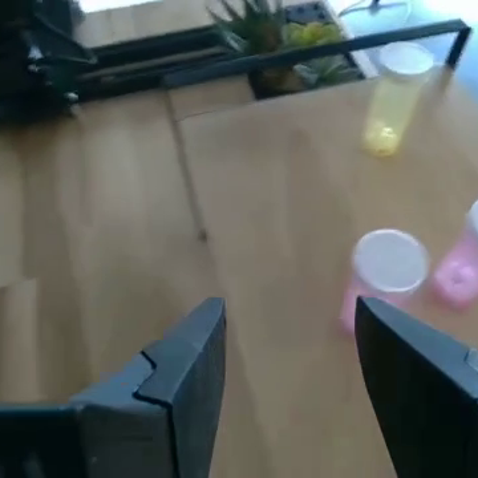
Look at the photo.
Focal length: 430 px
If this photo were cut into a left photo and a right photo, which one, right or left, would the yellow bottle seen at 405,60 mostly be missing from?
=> Left.
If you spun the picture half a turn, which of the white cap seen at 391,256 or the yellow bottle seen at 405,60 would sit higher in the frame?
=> The white cap.
